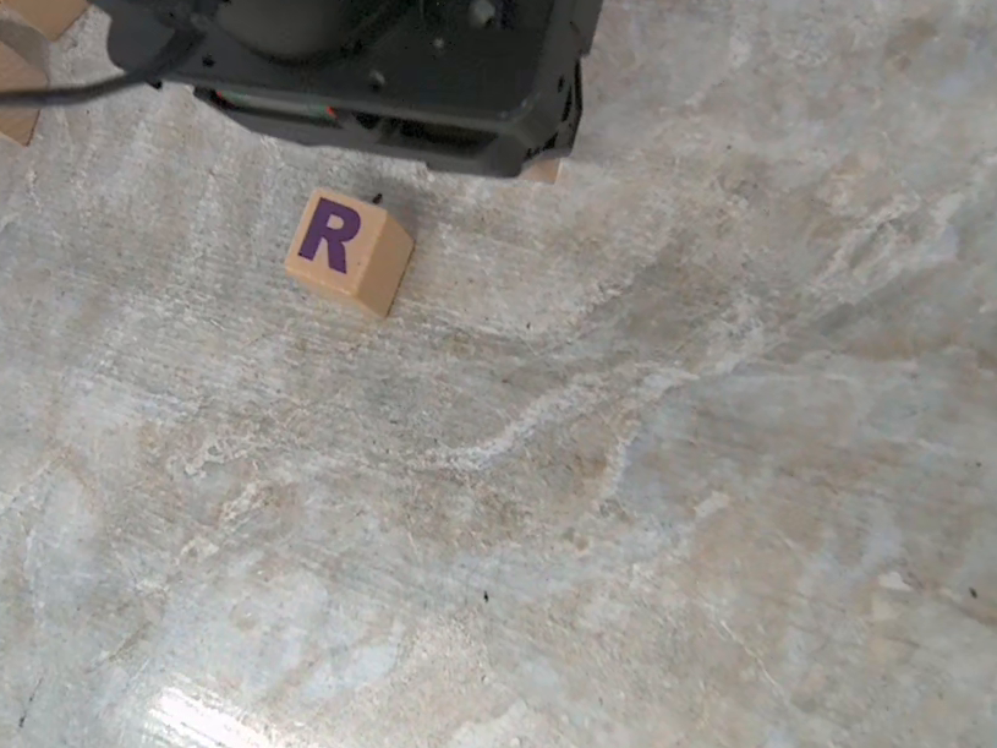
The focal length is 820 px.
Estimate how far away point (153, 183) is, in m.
0.329
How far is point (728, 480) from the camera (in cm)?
25.7
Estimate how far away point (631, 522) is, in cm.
26.3
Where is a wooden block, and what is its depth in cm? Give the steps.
Location: (348, 256)
Edges: (297, 228), (403, 271)
Size in the image = sqrt((403 - 297)**2 + (271 - 228)**2) = 114 px
Real size ~ 3.7 cm
Distance = focal length * real size / size in the image = 820 * 3.7 / 114 = 26.6 cm
